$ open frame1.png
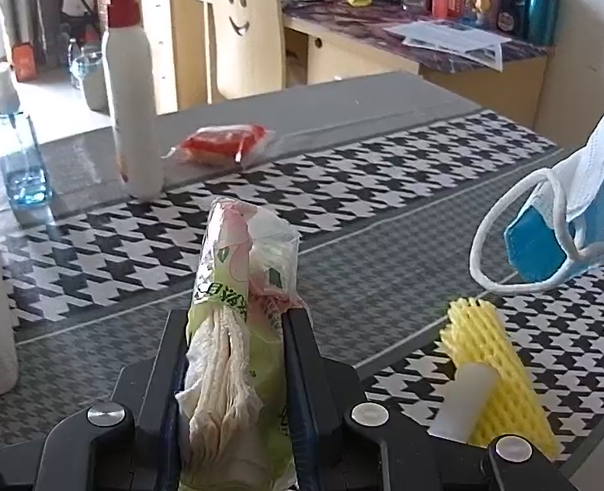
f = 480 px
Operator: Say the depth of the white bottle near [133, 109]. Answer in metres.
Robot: 0.338 meters
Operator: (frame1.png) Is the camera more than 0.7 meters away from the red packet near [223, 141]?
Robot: No
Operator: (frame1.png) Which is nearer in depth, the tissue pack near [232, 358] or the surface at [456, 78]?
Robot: The tissue pack near [232, 358]
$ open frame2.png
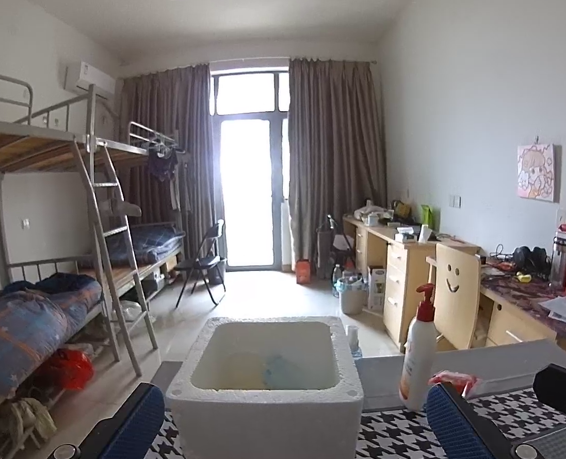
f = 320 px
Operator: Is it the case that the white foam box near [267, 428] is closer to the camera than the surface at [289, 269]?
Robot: Yes
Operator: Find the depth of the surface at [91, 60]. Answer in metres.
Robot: 2.839 meters
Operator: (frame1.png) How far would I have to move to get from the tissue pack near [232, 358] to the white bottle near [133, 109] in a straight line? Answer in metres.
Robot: 0.299 meters
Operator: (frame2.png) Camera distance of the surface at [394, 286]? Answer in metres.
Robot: 2.001 meters
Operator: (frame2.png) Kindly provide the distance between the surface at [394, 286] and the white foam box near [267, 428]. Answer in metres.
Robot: 1.942 meters
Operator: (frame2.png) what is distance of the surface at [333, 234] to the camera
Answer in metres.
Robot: 3.322 meters
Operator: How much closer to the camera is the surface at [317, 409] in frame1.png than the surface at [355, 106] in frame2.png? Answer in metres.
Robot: 3.610 meters
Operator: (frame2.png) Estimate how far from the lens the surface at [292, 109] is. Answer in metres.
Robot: 3.667 meters
